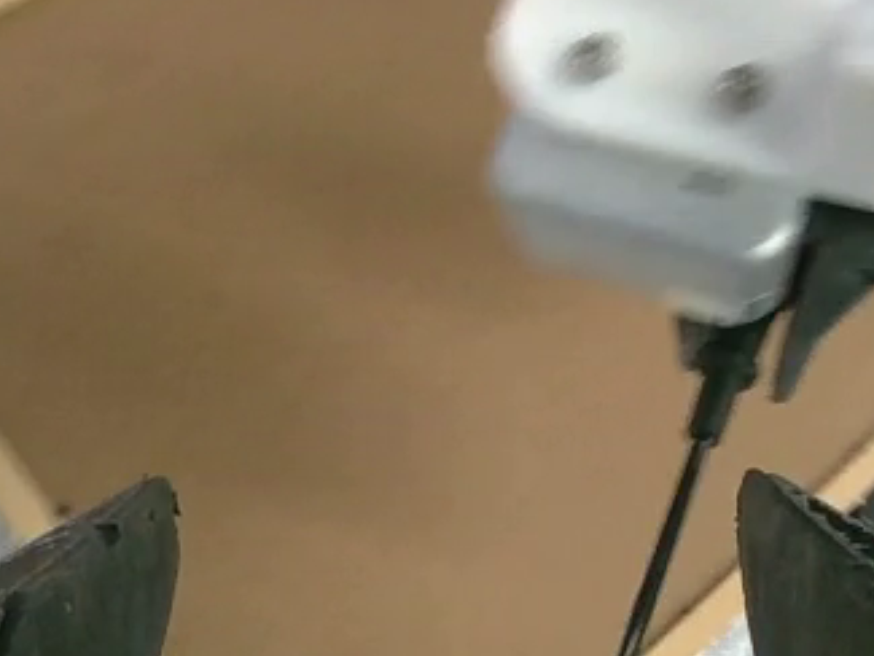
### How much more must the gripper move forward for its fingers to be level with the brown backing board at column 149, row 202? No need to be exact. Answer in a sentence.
Along the tool axis, the brown backing board sits beyond the tool tip by 26cm.

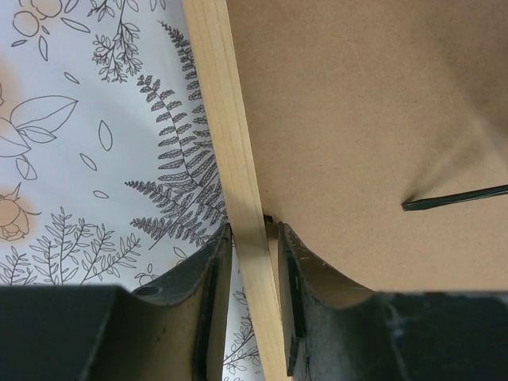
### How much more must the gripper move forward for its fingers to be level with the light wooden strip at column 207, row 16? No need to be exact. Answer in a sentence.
Along the tool axis, the light wooden strip sits beyond the tool tip by 4cm.

